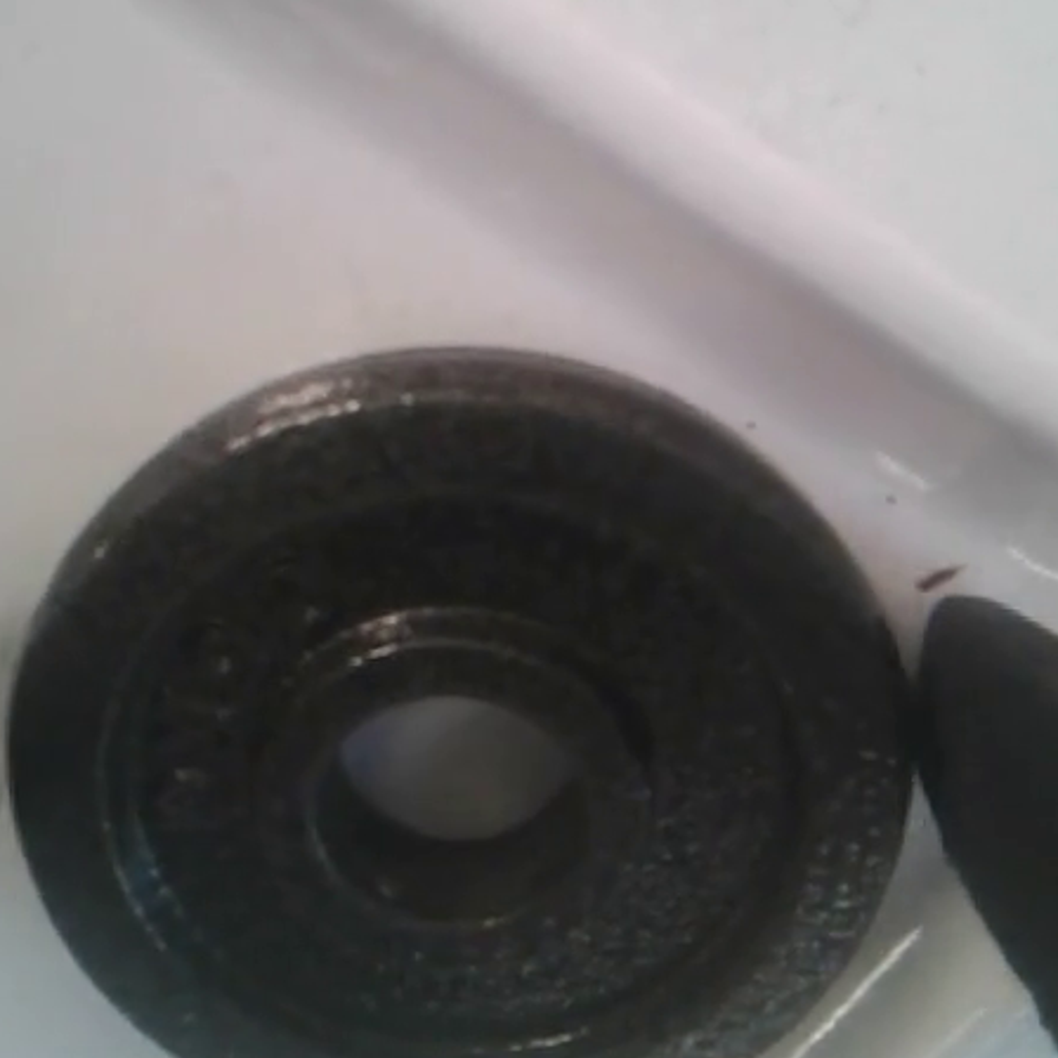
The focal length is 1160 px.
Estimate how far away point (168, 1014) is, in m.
0.114
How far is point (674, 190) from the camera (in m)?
0.105
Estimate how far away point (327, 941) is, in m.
0.113
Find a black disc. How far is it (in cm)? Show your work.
Position in the image: (530, 534)
Opposite edges: (12, 720), (903, 714)
Apparent span = sqrt((903 - 12)**2 + (720 - 714)**2) = 891 px
Actual span ~ 8.1 cm
Depth = focal length * actual span / apparent span = 1160 * 8.1 / 891 = 10.5 cm
